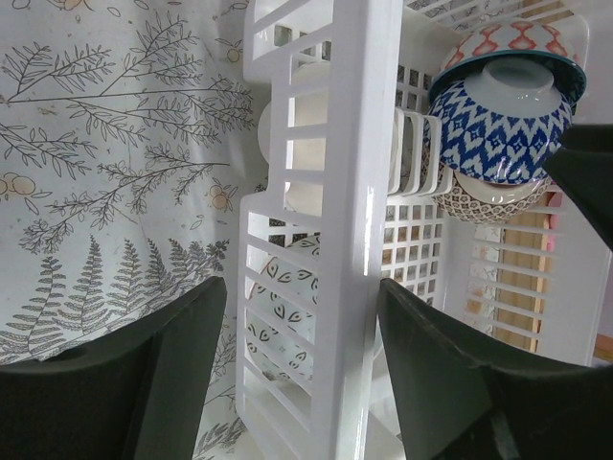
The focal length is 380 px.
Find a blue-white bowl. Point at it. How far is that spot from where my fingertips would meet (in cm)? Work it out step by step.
Where the fingertips would meet: at (300, 280), depth: about 14.9 cm
Blue-white bowl: at (505, 115), depth: about 26.9 cm
Ahead = object depth - fingertip depth = 26.9 - 14.9 = 12.0 cm
Right of the fingertips: about 14.5 cm
Down from the fingertips: about -10.4 cm
Distance = sqrt(ahead^2 + right^2 + down^2) = sqrt(12.0^2 + 14.5^2 + (-10.4)^2) = 21.5 cm
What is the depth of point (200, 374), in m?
0.115
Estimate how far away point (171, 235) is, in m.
0.233
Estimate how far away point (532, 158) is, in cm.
26.9
